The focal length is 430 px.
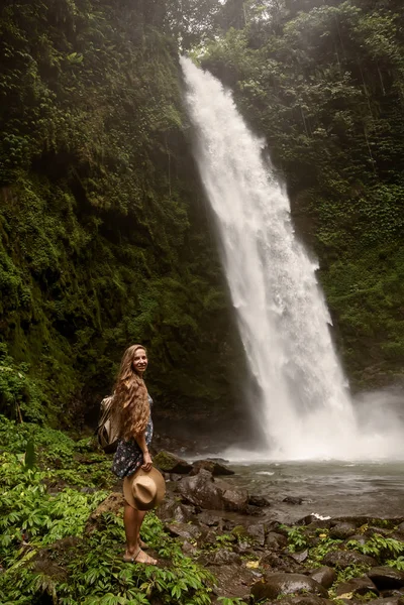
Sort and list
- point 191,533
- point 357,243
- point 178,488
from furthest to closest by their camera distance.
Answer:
1. point 357,243
2. point 178,488
3. point 191,533

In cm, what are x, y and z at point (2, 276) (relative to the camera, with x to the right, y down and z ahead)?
(-373, -48, 809)

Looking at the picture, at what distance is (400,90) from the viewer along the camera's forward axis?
796 inches

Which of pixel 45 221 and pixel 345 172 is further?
pixel 345 172

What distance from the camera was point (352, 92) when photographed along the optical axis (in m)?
20.2

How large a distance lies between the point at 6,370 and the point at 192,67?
1867 cm

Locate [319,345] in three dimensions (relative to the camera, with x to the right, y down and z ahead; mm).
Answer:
(3961, 1445, 14578)

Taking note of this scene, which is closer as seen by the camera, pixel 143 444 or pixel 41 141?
pixel 143 444

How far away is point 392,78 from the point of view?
67.5ft

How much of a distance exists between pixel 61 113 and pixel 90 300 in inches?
200

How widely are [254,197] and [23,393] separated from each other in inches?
470

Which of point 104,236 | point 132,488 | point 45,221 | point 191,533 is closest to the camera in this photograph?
point 132,488

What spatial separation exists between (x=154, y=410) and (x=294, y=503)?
702 cm

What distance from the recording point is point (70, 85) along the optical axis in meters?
12.3

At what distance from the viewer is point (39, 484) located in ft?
13.2

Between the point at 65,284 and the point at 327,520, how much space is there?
7.83 meters

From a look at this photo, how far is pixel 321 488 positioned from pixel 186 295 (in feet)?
25.5

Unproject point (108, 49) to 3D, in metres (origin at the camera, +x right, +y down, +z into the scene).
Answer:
(-3.06, -8.28, 14.16)

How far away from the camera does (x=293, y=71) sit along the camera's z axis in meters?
21.8

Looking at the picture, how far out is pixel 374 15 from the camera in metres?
21.5

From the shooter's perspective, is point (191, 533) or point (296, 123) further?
point (296, 123)

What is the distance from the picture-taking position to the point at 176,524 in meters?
4.75

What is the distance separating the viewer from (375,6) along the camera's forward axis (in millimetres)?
21766
